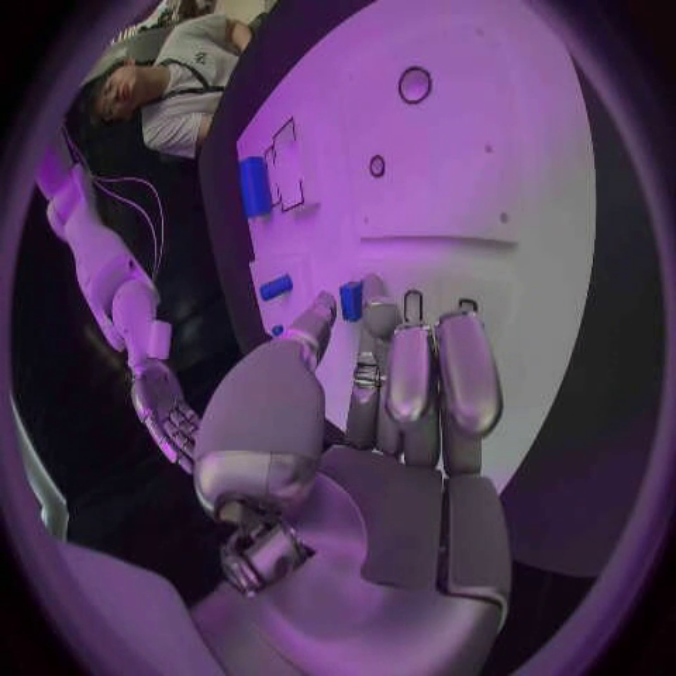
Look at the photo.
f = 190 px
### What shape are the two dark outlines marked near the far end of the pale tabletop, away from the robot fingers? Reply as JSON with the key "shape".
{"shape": "circle"}

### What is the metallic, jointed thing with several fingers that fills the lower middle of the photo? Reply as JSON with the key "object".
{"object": "robot hand"}

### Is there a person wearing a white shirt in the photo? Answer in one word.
Yes

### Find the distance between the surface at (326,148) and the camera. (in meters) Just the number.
0.133

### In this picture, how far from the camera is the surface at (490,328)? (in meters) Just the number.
0.099

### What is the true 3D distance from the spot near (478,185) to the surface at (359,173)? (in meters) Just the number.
0.080

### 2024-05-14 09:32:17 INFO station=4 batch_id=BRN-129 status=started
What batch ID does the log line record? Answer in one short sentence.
The batch ID is BRN-129.

